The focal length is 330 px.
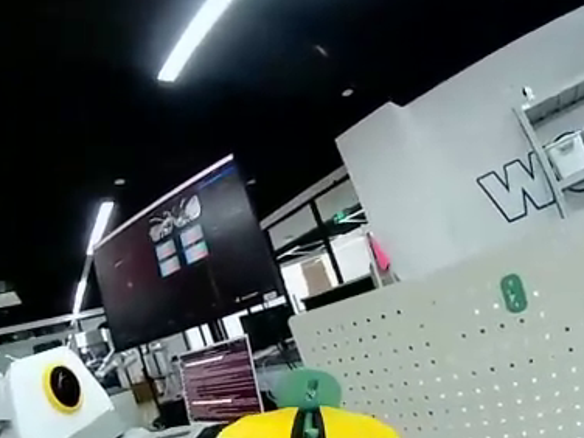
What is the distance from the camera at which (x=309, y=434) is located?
0.304 ft

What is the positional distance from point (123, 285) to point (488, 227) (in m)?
2.641

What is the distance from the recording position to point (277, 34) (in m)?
2.081

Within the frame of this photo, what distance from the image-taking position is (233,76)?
234.9cm

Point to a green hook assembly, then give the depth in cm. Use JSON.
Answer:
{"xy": [312, 387], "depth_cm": 11.7}

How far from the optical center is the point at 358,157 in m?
3.150

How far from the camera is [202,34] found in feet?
4.856

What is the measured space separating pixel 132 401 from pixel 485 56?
5265 mm

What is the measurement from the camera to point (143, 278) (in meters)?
0.819

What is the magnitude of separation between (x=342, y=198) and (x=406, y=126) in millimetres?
1528

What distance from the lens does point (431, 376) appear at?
36.3 cm

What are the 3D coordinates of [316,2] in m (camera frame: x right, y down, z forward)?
(0.144, -1.468, 1.864)

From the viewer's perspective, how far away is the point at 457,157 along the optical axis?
8.473ft

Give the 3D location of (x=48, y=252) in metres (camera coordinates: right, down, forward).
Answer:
(-3.188, 0.337, 3.436)

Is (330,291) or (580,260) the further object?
(330,291)

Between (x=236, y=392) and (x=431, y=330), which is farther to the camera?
(x=236, y=392)

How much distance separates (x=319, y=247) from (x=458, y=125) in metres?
2.532

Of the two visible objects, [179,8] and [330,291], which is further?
[330,291]
